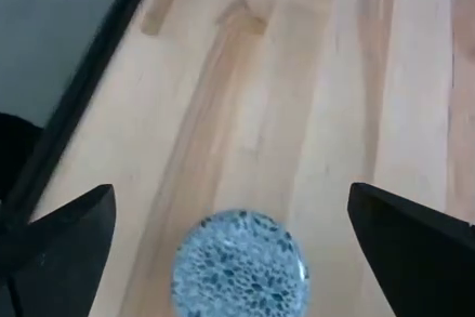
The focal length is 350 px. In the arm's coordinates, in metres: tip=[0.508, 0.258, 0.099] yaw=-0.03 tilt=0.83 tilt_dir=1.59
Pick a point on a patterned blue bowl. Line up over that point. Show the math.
Patterned blue bowl: at (239, 284)
Going straight down, the gripper lands at: (237, 239)
Error right in the picture ≈ 0.001 m
Error up in the picture ≈ -0.019 m
Picture right, in the arm's axes = (cos(yaw), sin(yaw)) = (cos(-0.03), sin(-0.03)) = (1.000, -0.030)
Picture up, in the arm's axes = (-sin(yaw), cos(yaw)) = (0.030, 1.000)
Move = error right × picture right + error up × picture up = 0.001 × (1.000, -0.030) + (-0.019) × (0.030, 1.000) = (0.000, -0.019) m
Target = tip + move = (0.508, 0.258) + (0.000, -0.019) = (0.508, 0.239) m
Length of the move = √(0.000² + (-0.019)²) = 0.019 m
Already lined up (within 0.02 m)? 0.019 < 0.02, so yes
